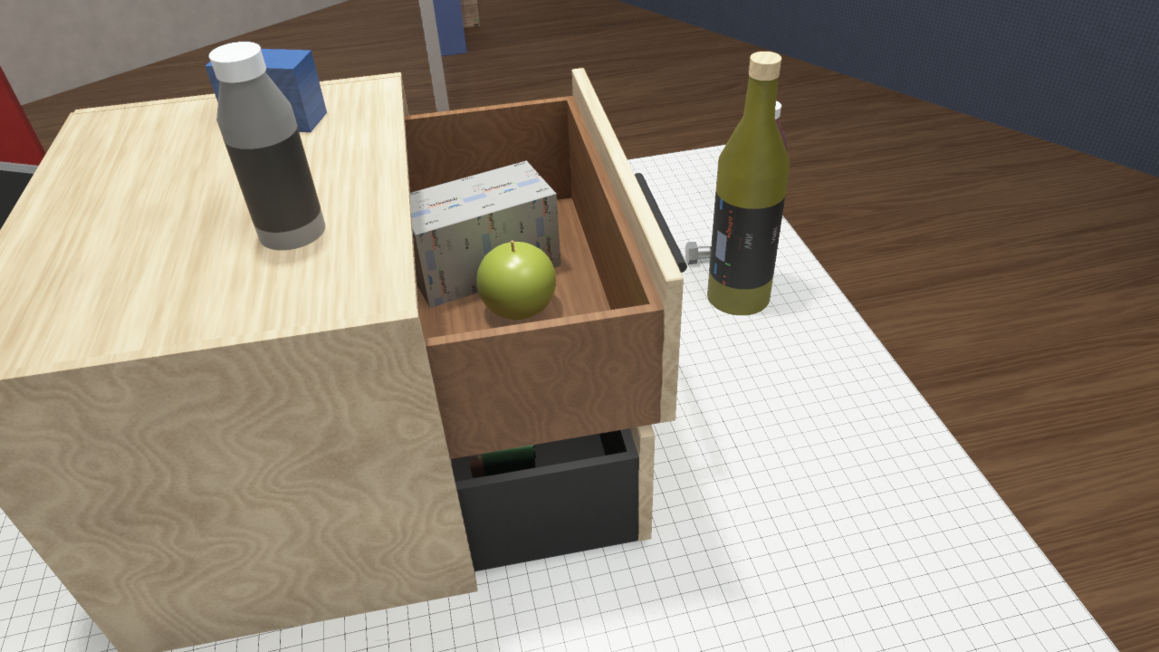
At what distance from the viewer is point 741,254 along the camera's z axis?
924 mm

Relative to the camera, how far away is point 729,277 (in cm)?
95.0

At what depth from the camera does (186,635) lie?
67.9 cm

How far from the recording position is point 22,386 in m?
0.489

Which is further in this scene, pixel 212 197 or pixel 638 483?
pixel 638 483

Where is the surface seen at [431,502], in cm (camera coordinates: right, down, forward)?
(-11.3, 13.4, 62.9)

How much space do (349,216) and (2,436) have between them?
25.6cm

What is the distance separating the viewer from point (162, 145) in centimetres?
69.4

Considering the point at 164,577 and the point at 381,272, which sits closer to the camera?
the point at 381,272

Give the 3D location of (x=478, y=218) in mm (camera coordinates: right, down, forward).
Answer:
(-88, -94, 720)

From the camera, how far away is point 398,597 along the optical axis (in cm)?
70.1

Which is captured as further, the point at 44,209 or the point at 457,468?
the point at 457,468

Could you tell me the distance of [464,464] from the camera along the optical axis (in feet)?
2.663

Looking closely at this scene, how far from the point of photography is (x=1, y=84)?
2.508 metres

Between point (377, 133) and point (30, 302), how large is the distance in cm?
28.5

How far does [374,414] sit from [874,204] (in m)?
2.465

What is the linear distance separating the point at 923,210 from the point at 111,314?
2596 mm
